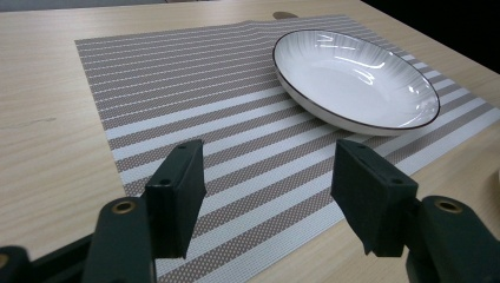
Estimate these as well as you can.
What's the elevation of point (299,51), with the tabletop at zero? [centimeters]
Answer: 1.8 cm
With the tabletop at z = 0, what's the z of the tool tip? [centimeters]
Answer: 8.0 cm
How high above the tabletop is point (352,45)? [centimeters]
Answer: 2.7 cm
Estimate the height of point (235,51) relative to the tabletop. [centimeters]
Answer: 0.0 cm
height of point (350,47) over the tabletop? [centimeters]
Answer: 2.5 cm
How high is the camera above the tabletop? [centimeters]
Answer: 16.7 cm
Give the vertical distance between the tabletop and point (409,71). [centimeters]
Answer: 3.1 cm
